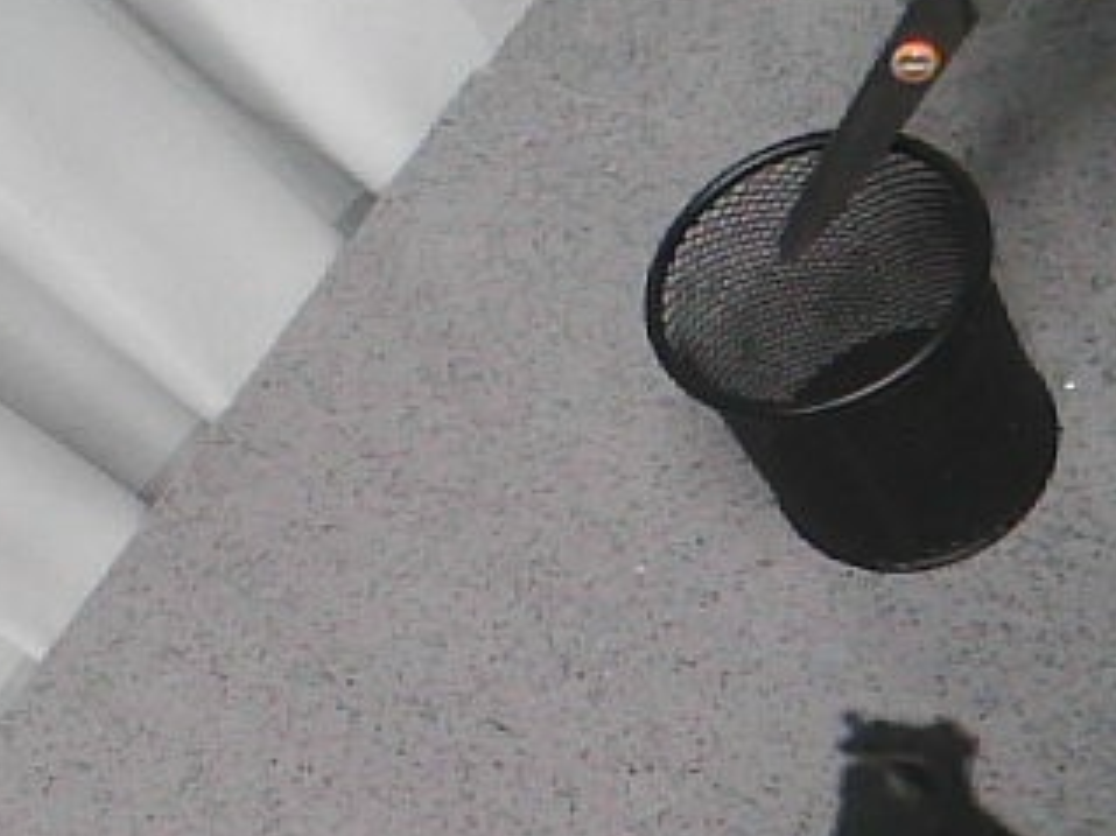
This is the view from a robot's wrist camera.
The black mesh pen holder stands 9.4 centimeters high.
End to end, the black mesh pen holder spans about 12.5 centimeters.
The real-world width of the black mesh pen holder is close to 8.0 centimeters.
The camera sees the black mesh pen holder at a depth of 42.0 centimeters.
